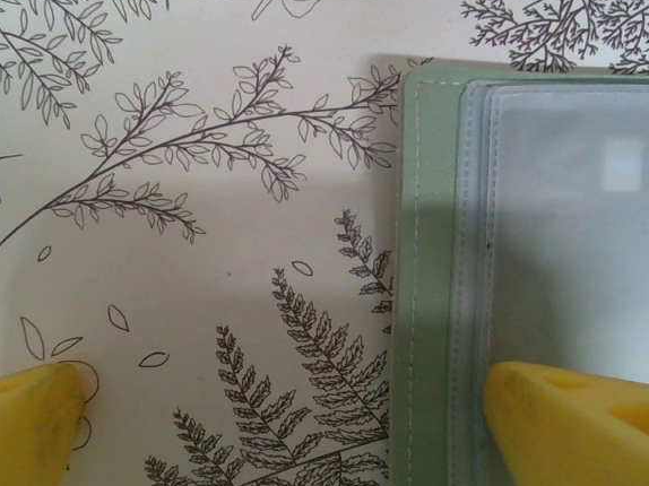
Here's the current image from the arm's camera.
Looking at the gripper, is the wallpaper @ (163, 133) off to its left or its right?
Left.
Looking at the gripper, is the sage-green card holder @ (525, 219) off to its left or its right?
Right.
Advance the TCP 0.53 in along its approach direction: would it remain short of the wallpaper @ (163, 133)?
Yes.
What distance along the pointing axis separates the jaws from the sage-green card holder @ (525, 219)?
Around 12 mm.
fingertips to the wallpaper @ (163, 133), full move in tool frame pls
Left 31 mm; up 46 mm; forward 29 mm.
